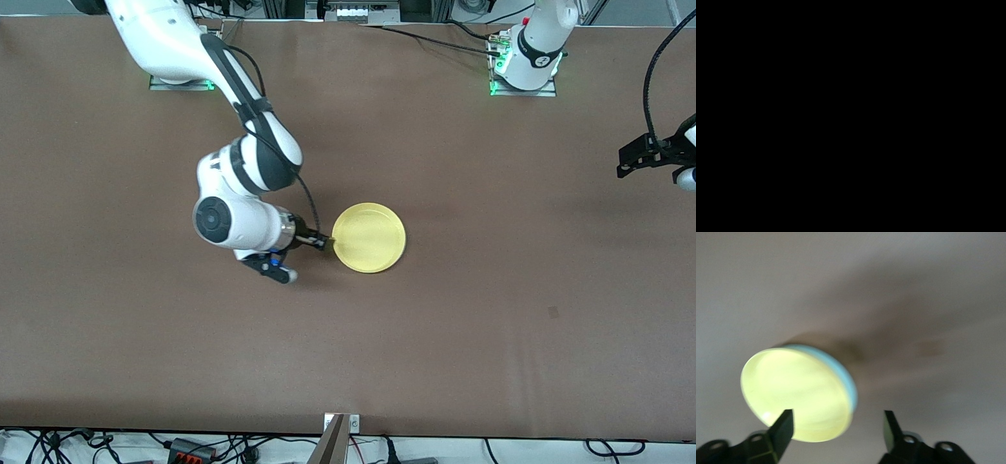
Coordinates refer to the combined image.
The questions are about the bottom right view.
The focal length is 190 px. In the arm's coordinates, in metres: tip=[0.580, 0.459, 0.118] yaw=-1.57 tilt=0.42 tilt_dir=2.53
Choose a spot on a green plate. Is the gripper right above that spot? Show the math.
Green plate: at (844, 372)
Where the gripper would land: (864, 353)
Offset right in the image ≈ -0.028 m
Offset up in the image ≈ -0.028 m
Image right, in the arm's axes = (cos(yaw), sin(yaw)) = (cos(-1.57), sin(-1.57)) = (0.001, -1.000)
Image up, in the arm's axes = (-sin(yaw), cos(yaw)) = (1.000, 0.001)
Move = offset right × image right + offset up × image up = -0.028 × (0.001, -1.000) + (-0.028) × (1.000, 0.001) = (-0.028, 0.028) m
Goal = tip + move = (0.580, 0.459) + (-0.028, 0.028) = (0.552, 0.487) m
Distance to move = √((-0.028)² + 0.028²) = 0.040 m
Lined up (within 0.02 m)? 0.040 ≥ 0.02, so no
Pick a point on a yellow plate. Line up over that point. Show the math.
Yellow plate: at (798, 394)
Where the gripper would land: (864, 353)
Offset right in the image ≈ -0.107 m
Offset up in the image ≈ -0.078 m
Image right, in the arm's axes = (cos(yaw), sin(yaw)) = (cos(-1.57), sin(-1.57)) = (0.001, -1.000)
Image up, in the arm's axes = (-sin(yaw), cos(yaw)) = (1.000, 0.001)
Move = offset right × image right + offset up × image up = -0.107 × (0.001, -1.000) + (-0.078) × (1.000, 0.001) = (-0.078, 0.107) m
Goal = tip + move = (0.580, 0.459) + (-0.078, 0.107) = (0.502, 0.566) m
Distance to move = √((-0.078)² + 0.107²) = 0.132 m
Lined up before the move (within 0.02 m)? 0.132 ≥ 0.02, so no
